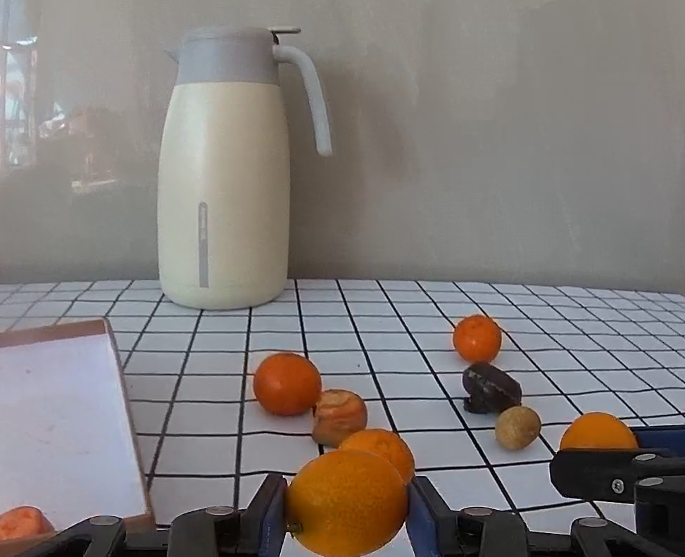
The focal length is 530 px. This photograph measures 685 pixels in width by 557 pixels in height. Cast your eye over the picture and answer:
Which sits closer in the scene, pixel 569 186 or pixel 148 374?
pixel 148 374

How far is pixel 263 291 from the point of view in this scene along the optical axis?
1.670 ft

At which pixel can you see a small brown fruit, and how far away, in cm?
(517,427), 28.7 cm

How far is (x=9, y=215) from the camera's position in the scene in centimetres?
57.4

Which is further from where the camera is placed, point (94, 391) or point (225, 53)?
point (225, 53)

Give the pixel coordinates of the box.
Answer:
(123,411)

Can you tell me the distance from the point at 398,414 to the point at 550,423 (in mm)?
106

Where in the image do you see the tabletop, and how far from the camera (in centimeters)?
(665, 341), 49.3 centimeters

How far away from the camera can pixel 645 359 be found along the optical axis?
44.3 centimetres

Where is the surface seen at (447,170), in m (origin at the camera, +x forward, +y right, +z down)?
(0.629, 0.126, -0.134)

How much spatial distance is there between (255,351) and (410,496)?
294mm

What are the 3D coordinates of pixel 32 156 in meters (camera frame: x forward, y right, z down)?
(0.561, -0.379, -0.164)

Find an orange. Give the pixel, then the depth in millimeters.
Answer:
(346, 505), 128 millimeters

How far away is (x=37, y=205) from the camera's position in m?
0.577

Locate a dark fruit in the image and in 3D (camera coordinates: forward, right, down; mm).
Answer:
(491, 388), at (321, 95, 68)

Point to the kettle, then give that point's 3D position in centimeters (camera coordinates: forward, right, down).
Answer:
(225,179), at (46.5, -10.4, -9.1)

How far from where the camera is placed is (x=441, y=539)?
0.098 metres

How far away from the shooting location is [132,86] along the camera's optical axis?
55.9 cm

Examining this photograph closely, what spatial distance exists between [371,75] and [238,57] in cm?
19.4

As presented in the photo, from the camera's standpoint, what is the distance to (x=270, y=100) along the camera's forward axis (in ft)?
1.564

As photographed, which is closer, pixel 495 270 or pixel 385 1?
pixel 385 1

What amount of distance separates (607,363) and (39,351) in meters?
0.462

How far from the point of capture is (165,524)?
0.219 m
